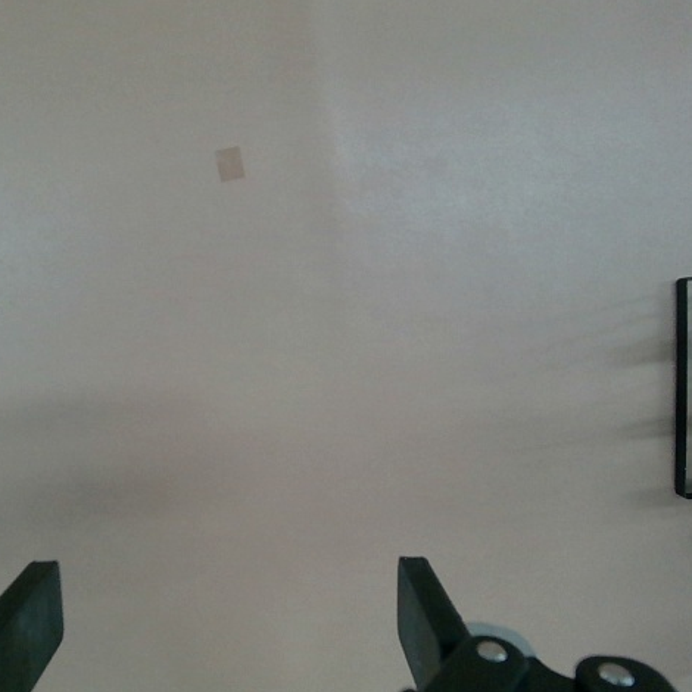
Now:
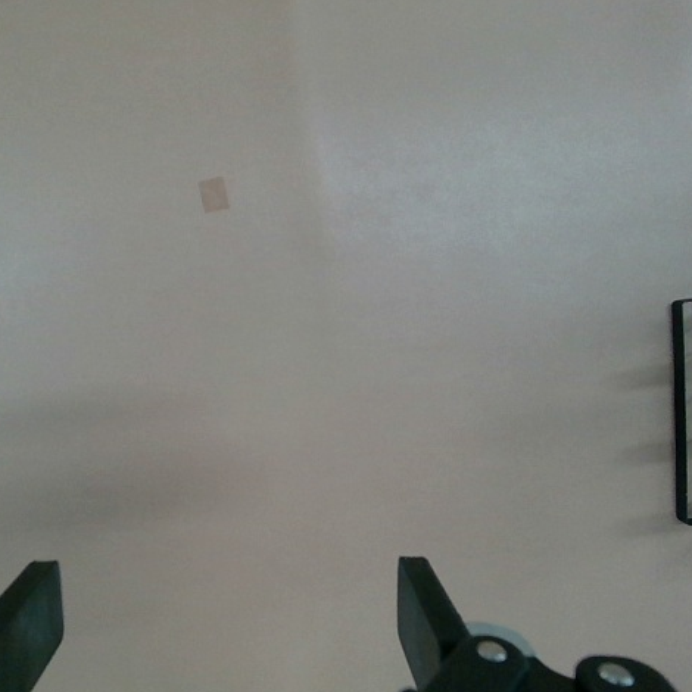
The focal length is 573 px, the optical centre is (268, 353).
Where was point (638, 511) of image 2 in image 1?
[638, 485]
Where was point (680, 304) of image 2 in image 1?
[685, 282]
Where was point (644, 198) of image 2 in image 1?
[652, 176]
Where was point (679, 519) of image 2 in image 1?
[677, 493]
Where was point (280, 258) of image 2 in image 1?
[293, 228]
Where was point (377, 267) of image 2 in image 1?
[388, 239]
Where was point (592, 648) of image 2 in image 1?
[589, 618]
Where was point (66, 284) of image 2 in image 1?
[83, 250]
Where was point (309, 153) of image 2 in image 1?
[324, 125]
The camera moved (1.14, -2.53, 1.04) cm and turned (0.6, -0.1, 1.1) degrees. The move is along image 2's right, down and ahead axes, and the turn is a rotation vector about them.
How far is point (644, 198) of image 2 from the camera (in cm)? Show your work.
In image 1: (652, 176)
Lens distortion: small
With the camera's turn undone = (652, 176) rotated by (-0.6, 0.1, -1.1) degrees = (649, 175)
Parallax in y = 175 - 198 = -23 px
Pixels from centre = 175 - 353 = -178 px
Depth = (focal length * move down - pixels from centre * move ahead) / parallax = (573 * (-2.53) - (-178) * 1.04) / (-23) = (-1449.69 - (-185.12)) / (-23) = -1264.57 / (-23) = 55.0 cm
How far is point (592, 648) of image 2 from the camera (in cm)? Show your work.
In image 1: (589, 618)
Lens distortion: small
With the camera's turn undone = (589, 618) rotated by (-0.6, 0.1, -1.1) degrees = (597, 619)
Parallax in y = 619 - 648 = -29 px
Pixels from centre = 619 - 353 = 266 px
Depth = (focal length * move down - pixels from centre * move ahead) / parallax = (573 * (-2.53) - 266 * 1.04) / (-29) = (-1449.69 - 276.64) / (-29) = -1726.33 / (-29) = 59.5 cm
